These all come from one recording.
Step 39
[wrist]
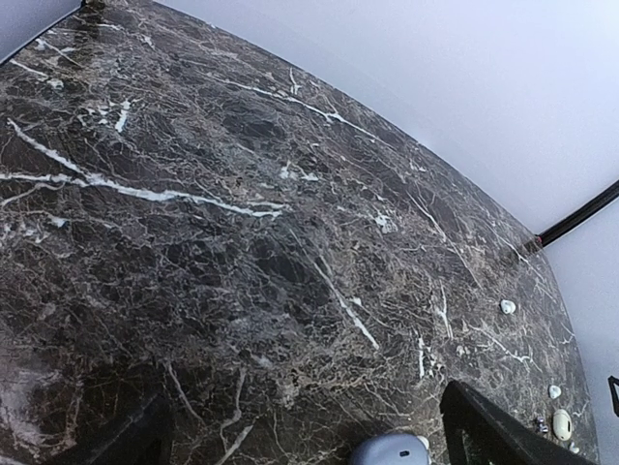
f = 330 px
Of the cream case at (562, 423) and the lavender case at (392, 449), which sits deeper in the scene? The cream case
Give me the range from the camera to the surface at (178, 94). Around 11 inches
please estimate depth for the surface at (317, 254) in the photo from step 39 Around 10 inches
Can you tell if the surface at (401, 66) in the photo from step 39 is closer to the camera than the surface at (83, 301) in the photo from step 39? No
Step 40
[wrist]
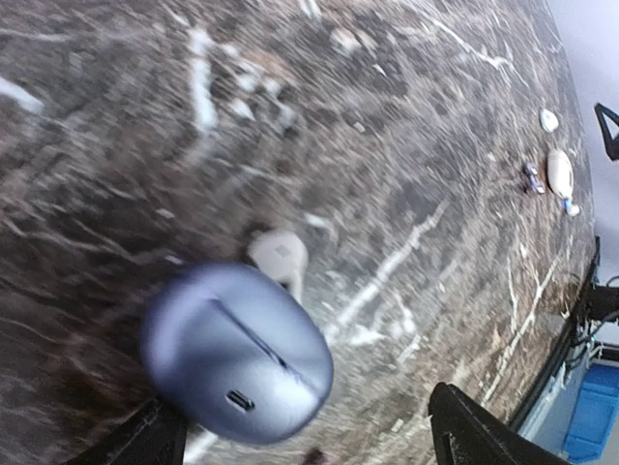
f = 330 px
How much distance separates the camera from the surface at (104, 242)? Around 3 inches
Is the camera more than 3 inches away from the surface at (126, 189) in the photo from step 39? Yes
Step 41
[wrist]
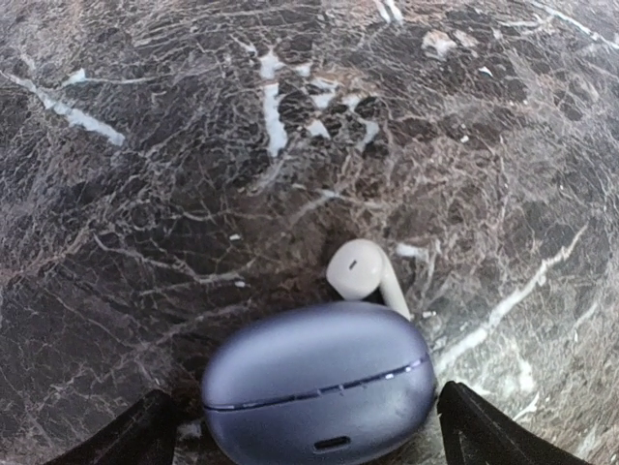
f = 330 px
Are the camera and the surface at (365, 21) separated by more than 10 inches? No
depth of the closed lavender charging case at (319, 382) Around 3 inches
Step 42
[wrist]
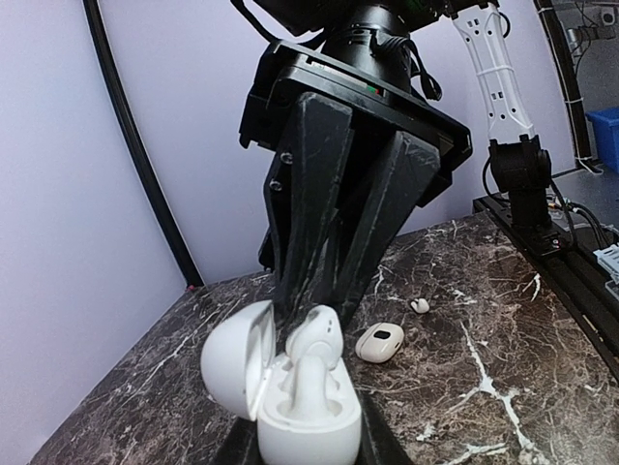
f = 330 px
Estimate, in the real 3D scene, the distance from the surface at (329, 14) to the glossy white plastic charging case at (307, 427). Around 8 inches
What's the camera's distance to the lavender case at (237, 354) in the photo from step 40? Around 3 inches
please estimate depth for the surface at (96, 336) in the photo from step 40 Around 3 inches
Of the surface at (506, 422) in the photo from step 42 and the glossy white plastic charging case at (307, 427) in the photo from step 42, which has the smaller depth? The glossy white plastic charging case at (307, 427) in the photo from step 42
